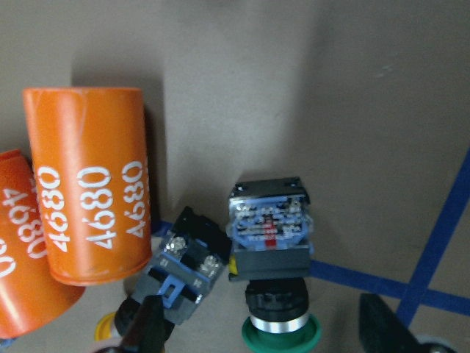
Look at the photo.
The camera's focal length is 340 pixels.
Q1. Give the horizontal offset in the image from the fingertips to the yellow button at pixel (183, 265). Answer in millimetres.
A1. Left: 35 mm

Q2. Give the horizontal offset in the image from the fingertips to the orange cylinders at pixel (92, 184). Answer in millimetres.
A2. Left: 69 mm

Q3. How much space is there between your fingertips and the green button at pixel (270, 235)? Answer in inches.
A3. 1.4 in

